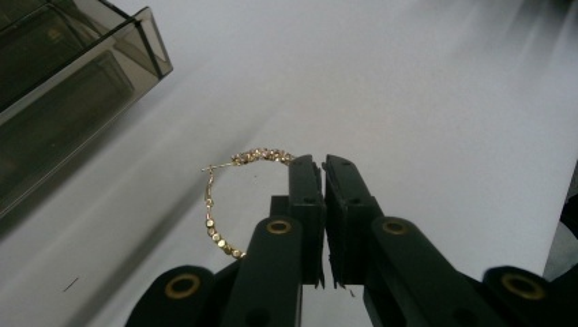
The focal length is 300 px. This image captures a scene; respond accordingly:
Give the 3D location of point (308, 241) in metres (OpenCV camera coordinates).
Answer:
(0.005, 0.021, 0.079)

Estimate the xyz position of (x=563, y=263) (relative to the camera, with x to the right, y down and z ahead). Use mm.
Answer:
(159, 58, 171)

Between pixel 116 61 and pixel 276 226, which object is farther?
pixel 116 61

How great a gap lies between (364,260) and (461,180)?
14.3 centimetres

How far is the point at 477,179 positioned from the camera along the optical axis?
0.622 feet

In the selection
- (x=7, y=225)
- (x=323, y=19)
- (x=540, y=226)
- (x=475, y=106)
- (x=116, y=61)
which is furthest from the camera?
(x=323, y=19)

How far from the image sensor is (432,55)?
0.761ft

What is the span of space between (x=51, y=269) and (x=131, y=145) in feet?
0.25

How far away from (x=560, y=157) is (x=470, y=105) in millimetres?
67

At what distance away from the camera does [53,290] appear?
14.6 cm

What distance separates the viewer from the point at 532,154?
200 mm

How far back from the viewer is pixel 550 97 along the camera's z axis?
0.728 ft

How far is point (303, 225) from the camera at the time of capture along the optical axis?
7.9cm

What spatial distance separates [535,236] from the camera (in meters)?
0.18

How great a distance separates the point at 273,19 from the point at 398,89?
0.368ft

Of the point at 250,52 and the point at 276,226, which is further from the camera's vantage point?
the point at 250,52

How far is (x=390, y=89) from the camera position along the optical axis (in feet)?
0.70
